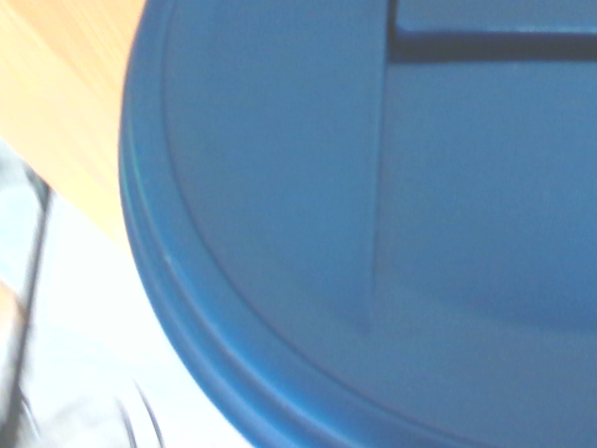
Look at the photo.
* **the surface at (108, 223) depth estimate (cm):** 43.6
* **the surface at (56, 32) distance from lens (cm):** 38.5
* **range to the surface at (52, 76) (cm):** 39.4
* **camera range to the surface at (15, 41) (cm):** 38.2
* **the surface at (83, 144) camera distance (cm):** 41.4
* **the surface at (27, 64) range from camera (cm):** 38.9
